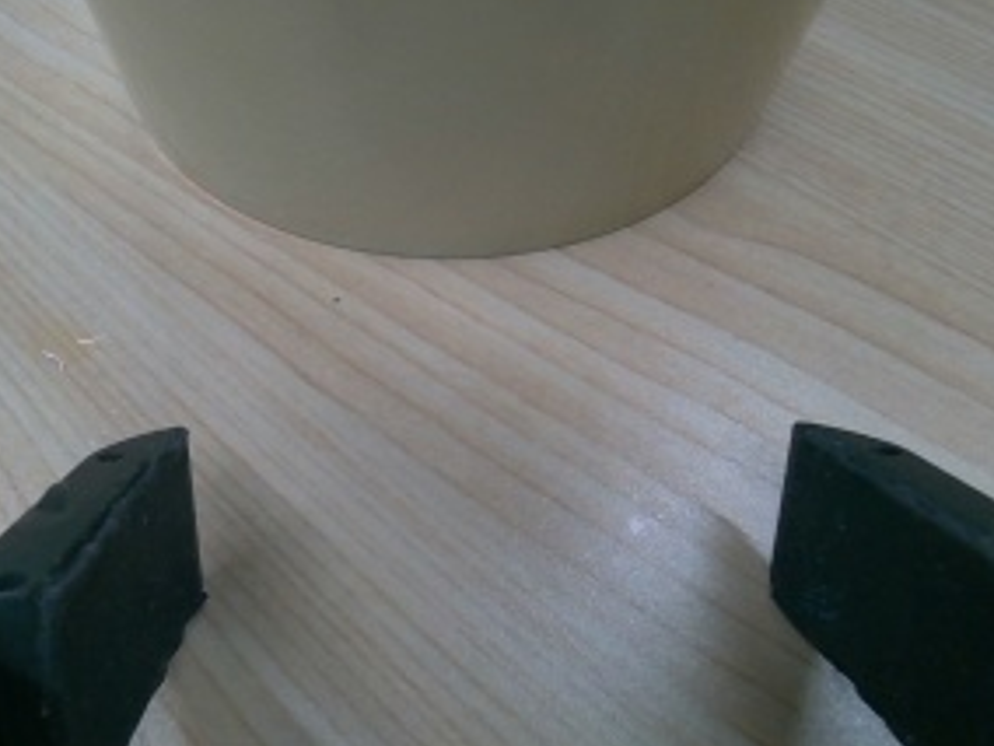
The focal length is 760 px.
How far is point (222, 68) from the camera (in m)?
0.11
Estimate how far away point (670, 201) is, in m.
0.13
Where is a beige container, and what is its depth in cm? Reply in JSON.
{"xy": [407, 124], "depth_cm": 10.6}
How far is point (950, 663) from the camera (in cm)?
6.5
